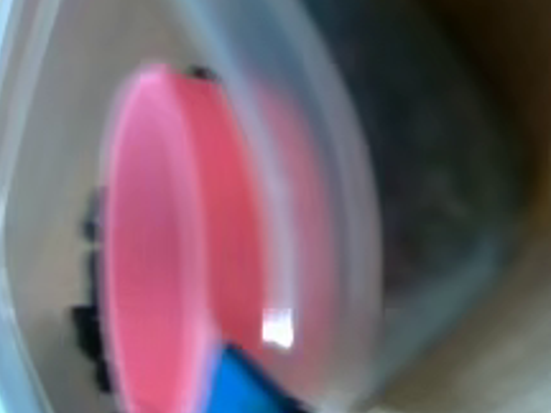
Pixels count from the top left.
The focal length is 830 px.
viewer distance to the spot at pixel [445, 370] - 8 inches
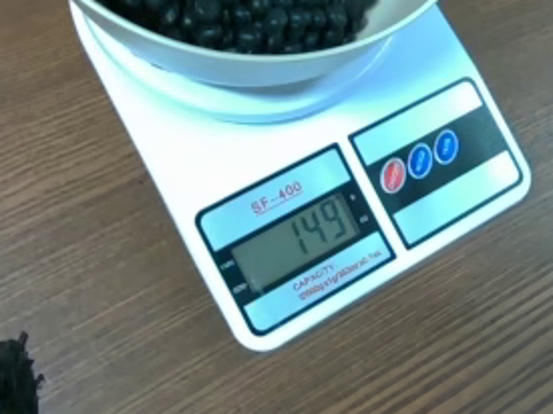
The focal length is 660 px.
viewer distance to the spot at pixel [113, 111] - 12 inches
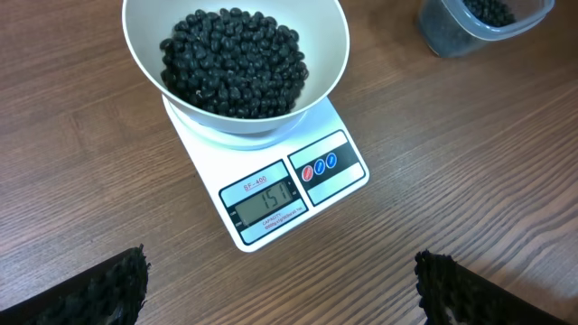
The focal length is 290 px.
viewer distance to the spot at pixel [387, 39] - 15 inches
